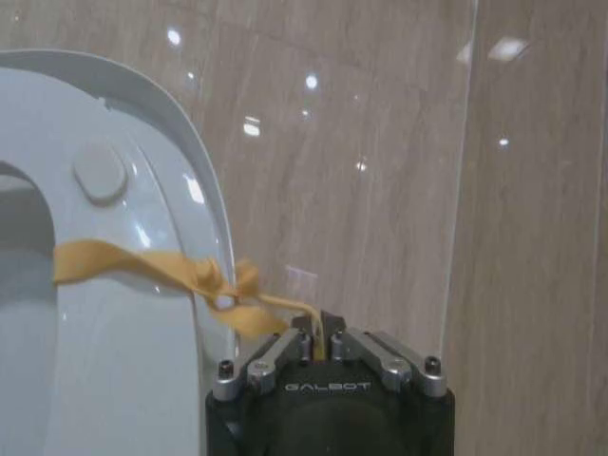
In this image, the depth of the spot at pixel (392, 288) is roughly 64.5 cm.
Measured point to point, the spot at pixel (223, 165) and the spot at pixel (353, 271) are 31.9 cm apart.
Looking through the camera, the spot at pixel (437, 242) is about 66.1 cm away.
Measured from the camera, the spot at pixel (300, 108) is 67.1 cm away.
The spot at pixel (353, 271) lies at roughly 64.3 cm from the camera.
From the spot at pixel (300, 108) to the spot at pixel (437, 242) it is 36.9 cm.
